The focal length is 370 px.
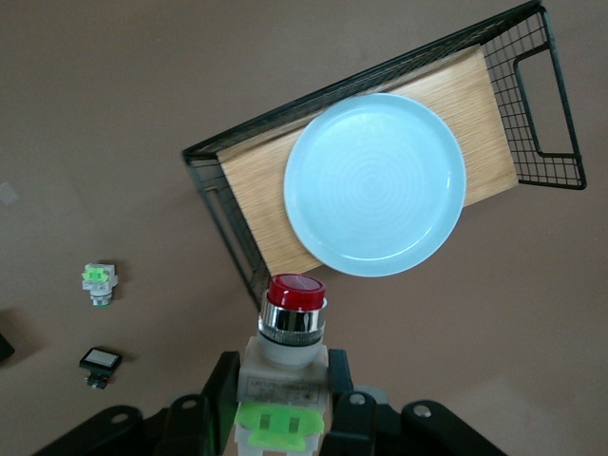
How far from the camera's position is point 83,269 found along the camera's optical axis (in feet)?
1.829

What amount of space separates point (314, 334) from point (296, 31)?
1.555 ft

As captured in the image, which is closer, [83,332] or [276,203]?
[276,203]

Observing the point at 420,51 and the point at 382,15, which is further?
the point at 382,15

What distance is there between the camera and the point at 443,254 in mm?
579

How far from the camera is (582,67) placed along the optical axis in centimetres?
52.7

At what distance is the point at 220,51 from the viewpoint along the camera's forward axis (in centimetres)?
50.2

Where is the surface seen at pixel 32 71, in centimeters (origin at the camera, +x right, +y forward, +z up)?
(-37.2, 49.6, 21.8)

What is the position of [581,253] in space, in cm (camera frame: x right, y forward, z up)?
(44.4, 58.9, -3.4)

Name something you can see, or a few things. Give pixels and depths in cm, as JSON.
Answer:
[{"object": "red button", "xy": [290, 334], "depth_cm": 14.3}]

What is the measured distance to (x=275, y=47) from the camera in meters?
0.504

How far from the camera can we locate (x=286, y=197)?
36.7cm

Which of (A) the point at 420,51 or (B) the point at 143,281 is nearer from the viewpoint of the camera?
(A) the point at 420,51

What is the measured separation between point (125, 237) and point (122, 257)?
32 mm

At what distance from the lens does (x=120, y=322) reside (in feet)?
1.897

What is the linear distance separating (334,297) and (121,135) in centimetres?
39.7

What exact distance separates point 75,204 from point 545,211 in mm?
714

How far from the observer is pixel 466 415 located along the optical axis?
0.645 m
